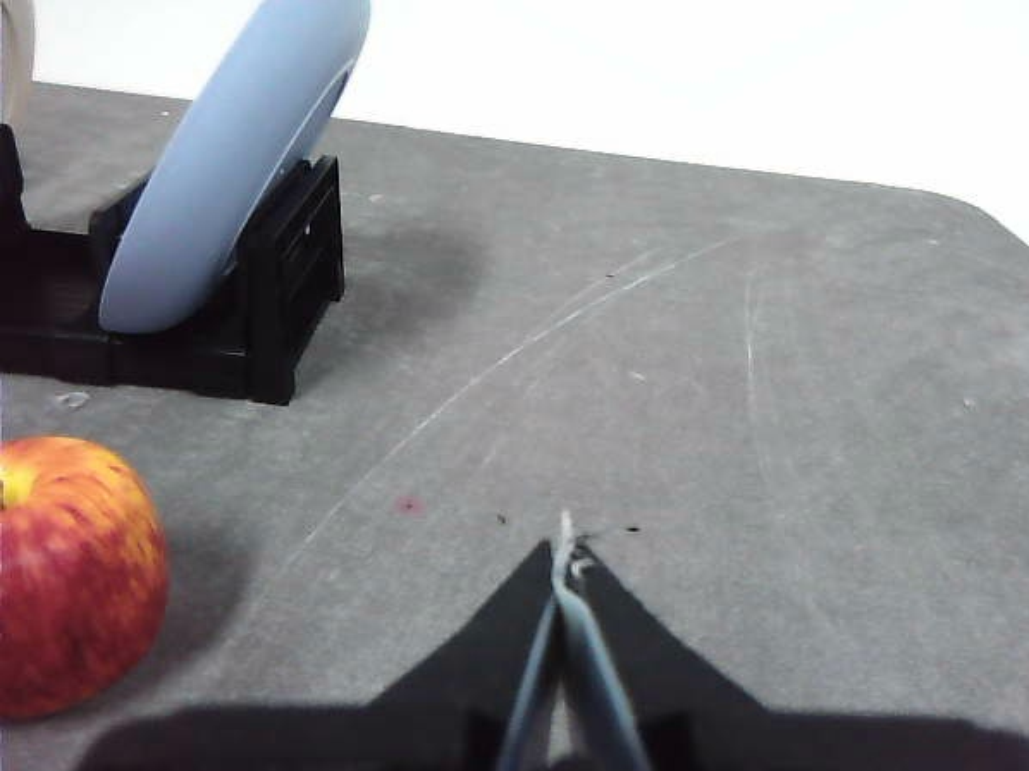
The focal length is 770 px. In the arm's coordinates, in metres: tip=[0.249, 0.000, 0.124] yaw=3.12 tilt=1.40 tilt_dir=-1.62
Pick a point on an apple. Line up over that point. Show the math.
Apple: pixel (81, 534)
Where the gripper would land: below the image
Error right in the image ≈ -0.114 m
Error up in the image ≈ 0.051 m
Image right, in the arm's axes = (cos(yaw), sin(yaw)) = (cos(3.12), sin(3.12)) = (-1.000, 0.022)
Image up, in the arm's axes = (-sin(yaw), cos(yaw)) = (-0.022, -1.000)
Move = error right × image right + error up × image up = -0.114 × (-1.000, 0.022) + 0.051 × (-0.022, -1.000) = (0.113, -0.054) m
Target = tip + move = (0.249, 0.000) + (0.113, -0.054) = (0.362, -0.054) m
Distance to move = √(0.113² + (-0.054)²) = 0.125 m
Already lined up (within 0.02 m)? 0.125 ≥ 0.02, so no
